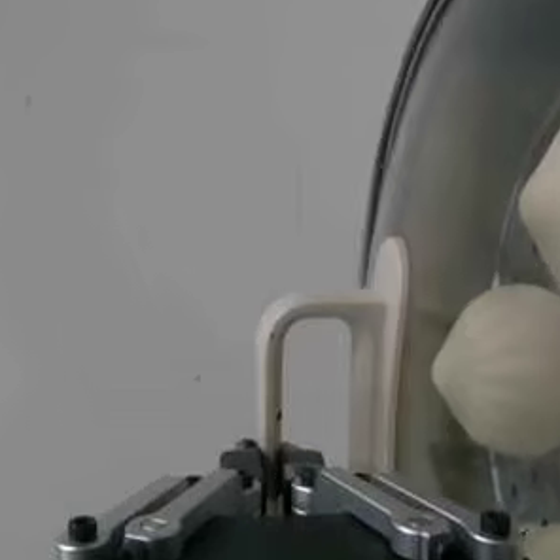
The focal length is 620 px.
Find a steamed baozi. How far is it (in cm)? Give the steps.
Position in the image: (506, 366)
Endpoints: (507, 286), (507, 453)
Apparent size = 453 - 286 = 167 px
True size ≈ 7.2 cm
Depth = focal length × true size / apparent size = 620 × 7.2 / 167 = 26.7 cm
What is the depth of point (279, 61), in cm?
48.6
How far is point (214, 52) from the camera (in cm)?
48.2
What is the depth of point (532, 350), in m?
0.25
